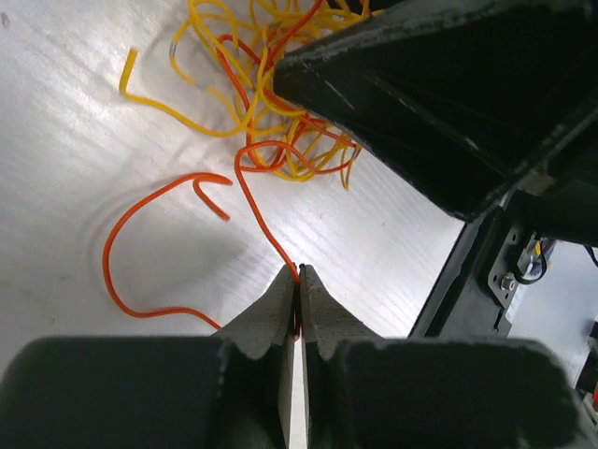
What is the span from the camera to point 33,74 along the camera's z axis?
98 mm

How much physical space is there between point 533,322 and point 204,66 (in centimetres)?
46.0

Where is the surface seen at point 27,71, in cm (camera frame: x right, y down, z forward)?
(-7.4, -4.3, 9.8)

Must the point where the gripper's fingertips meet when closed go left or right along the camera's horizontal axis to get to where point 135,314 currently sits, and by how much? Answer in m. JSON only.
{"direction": "left", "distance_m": 0.058}

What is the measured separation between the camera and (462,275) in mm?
291

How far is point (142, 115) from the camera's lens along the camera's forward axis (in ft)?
0.39

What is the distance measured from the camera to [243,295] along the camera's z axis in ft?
0.52

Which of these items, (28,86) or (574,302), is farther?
(574,302)

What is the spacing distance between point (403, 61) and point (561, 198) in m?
0.28

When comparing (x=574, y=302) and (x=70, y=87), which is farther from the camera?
(x=574, y=302)

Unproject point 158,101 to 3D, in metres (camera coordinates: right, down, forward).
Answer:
(-0.047, -0.042, 0.120)

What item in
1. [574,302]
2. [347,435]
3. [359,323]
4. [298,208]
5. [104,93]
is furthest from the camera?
[574,302]

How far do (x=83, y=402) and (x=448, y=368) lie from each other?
0.101 ft

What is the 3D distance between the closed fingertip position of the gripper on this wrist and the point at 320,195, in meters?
0.04

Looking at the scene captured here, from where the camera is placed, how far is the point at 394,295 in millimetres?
236

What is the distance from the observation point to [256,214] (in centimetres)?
15.0

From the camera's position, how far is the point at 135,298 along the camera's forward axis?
0.13m

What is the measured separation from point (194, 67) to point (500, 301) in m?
0.32

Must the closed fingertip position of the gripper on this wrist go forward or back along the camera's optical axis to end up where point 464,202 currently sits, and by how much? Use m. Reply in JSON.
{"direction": "back", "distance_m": 0.039}

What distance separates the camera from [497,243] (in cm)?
30.2

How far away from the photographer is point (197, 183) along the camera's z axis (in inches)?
5.28

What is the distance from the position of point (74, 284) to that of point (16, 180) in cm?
3.6

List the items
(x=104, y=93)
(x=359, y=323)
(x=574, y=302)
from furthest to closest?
(x=574, y=302) → (x=104, y=93) → (x=359, y=323)

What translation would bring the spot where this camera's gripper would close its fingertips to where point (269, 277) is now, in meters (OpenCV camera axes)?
(-0.013, 0.004, 0.017)

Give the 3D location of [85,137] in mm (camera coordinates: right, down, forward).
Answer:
(-65, -28, 109)

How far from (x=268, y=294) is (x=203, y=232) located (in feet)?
0.15

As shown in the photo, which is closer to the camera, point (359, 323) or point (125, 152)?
point (359, 323)
